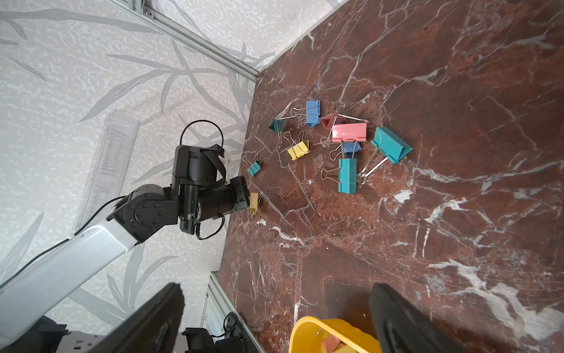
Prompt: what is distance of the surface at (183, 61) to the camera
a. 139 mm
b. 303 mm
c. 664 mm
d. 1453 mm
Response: c.

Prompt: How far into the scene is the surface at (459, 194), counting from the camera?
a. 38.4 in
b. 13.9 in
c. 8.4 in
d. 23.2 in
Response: c.

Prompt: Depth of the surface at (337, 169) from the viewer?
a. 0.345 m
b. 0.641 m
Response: a.

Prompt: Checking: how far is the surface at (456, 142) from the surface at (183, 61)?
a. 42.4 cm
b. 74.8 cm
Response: b.

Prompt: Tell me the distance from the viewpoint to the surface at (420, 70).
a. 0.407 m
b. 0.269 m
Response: b.

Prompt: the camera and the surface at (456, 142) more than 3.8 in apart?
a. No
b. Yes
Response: b.

